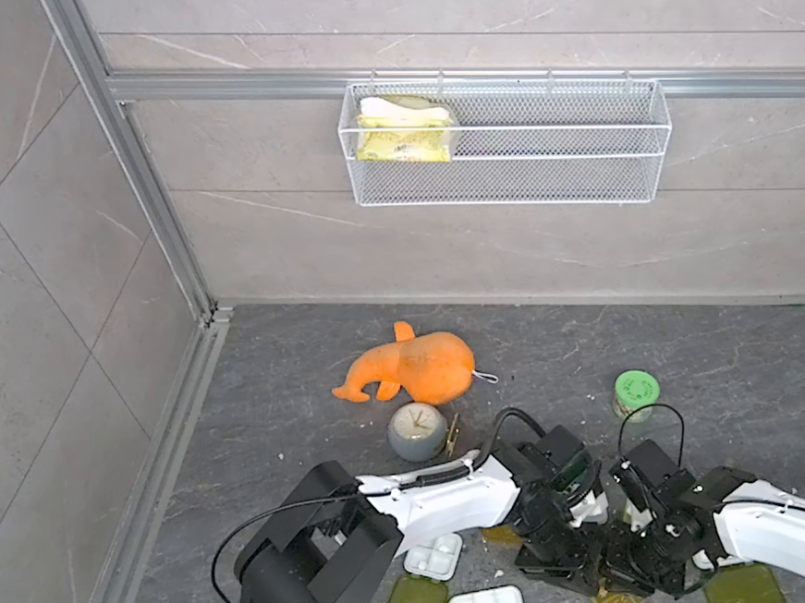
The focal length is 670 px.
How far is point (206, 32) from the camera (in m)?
0.893
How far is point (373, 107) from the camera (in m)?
0.874
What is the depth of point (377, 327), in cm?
119.8
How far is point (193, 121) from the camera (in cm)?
99.7
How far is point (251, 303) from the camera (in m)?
1.244
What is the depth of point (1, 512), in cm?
77.7
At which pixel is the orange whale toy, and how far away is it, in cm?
(438, 367), 103.0 cm
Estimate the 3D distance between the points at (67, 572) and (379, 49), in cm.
81.5
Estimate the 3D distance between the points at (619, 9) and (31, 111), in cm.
74.2
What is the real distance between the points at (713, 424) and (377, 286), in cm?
64.0
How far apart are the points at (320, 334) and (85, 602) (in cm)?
52.7
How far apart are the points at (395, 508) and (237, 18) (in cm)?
70.5
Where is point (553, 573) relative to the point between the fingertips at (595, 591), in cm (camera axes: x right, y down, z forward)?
-5.8, -3.9, -5.3
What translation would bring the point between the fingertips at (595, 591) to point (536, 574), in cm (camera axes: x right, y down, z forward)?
-7.7, -3.4, -4.1
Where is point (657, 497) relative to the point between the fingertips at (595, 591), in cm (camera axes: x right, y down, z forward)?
4.3, -14.7, -14.0
